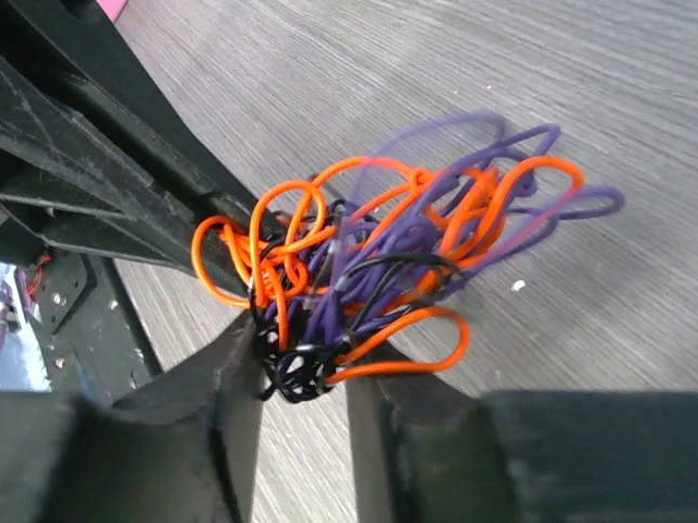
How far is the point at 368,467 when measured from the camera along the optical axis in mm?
89

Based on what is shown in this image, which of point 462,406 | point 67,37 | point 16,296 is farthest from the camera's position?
point 16,296

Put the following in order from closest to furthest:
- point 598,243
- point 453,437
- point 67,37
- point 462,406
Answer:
1. point 453,437
2. point 462,406
3. point 67,37
4. point 598,243

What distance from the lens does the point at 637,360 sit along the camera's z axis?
6.80 inches

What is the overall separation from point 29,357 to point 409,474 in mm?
452

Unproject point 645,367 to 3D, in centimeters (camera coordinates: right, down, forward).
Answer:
(10.3, 3.7, 17.1)

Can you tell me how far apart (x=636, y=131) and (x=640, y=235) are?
0.042m

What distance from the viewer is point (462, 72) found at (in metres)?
0.238

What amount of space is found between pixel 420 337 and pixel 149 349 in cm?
20.1

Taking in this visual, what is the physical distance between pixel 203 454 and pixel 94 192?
7.6 cm

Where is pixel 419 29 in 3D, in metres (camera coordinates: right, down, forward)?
(0.038, -0.125, 0.258)

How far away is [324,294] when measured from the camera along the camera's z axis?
105 mm

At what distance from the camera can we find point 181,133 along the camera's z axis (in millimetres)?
118

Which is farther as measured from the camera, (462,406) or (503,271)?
(503,271)

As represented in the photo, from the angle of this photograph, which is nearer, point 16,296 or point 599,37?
point 599,37

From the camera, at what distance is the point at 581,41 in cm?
21.0

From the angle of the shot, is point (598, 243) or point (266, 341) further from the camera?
point (598, 243)

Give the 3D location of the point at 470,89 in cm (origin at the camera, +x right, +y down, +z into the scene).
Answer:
(5.8, -8.3, 23.3)

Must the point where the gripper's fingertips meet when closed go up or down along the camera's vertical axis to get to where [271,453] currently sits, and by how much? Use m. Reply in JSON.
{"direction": "down", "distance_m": 0.084}

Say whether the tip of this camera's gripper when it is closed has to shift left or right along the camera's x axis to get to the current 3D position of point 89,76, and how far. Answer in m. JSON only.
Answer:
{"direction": "left", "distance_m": 0.047}

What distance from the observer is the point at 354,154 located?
0.261 m

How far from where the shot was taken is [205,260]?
0.122 meters

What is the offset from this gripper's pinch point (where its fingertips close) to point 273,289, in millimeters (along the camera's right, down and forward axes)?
(-4, -11, -38)

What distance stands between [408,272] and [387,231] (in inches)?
0.41

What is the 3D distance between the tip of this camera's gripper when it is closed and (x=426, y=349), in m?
0.084

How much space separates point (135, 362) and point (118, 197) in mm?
242

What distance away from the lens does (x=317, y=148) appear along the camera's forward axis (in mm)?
277
